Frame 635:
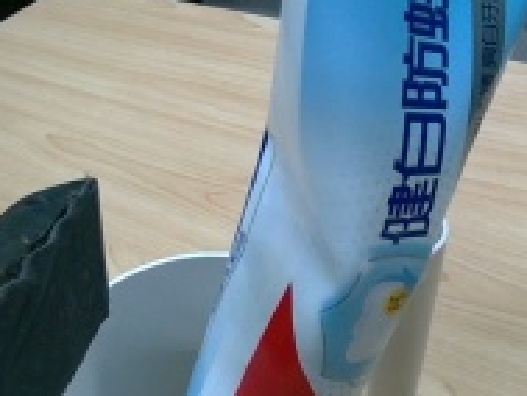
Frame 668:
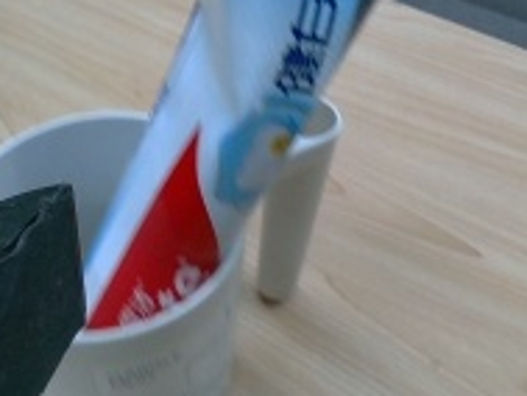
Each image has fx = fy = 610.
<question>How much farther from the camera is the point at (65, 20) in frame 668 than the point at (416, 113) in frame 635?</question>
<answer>29.1 cm</answer>
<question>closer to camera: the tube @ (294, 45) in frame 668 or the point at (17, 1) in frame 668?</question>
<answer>the tube @ (294, 45) in frame 668</answer>
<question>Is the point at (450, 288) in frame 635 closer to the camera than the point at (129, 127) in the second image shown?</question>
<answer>nope</answer>
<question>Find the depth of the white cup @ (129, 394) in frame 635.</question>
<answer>18.0 cm</answer>
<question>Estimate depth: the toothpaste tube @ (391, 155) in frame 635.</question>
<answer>9.2 cm</answer>
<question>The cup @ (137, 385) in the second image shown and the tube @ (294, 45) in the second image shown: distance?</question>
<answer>9.8 cm</answer>
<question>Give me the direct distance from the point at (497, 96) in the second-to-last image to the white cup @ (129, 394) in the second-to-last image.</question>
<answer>27.8 cm</answer>
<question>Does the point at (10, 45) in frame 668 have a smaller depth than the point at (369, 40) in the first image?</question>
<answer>nope</answer>
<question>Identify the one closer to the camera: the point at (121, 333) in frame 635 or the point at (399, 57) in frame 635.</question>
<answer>the point at (399, 57) in frame 635</answer>
